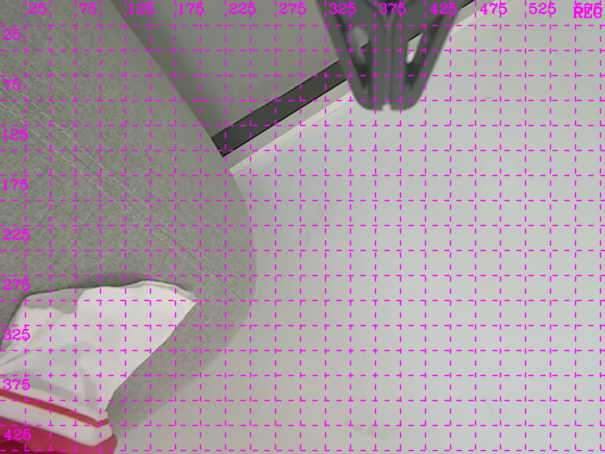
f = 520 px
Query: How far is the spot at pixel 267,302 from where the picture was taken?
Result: It's 63 centimeters away.
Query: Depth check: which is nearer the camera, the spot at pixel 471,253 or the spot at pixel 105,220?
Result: That's the spot at pixel 105,220.
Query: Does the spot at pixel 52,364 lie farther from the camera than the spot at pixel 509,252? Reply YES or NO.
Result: NO
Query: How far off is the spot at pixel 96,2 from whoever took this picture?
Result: About 30 centimeters.
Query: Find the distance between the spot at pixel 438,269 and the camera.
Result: About 59 centimeters.
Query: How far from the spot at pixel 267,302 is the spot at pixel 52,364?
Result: approx 34 centimeters
